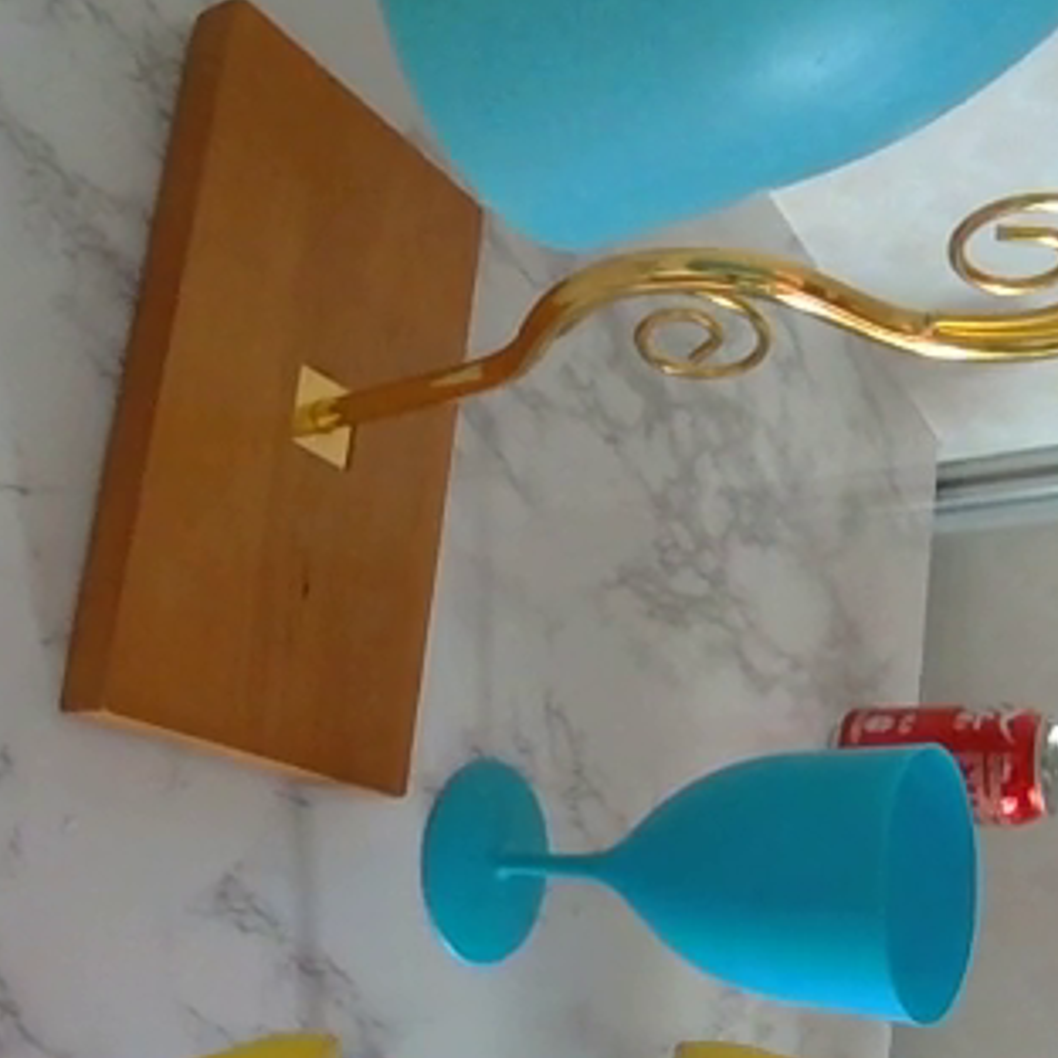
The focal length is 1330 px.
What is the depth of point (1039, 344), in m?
0.296
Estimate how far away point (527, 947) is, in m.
0.509
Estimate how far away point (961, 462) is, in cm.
95.1
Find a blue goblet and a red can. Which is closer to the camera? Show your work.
Blue goblet: pixel (812, 879), depth ≈ 37.4 cm
Red can: pixel (1005, 751), depth ≈ 68.4 cm
Depths: 37.4 < 68.4
Closer: blue goblet
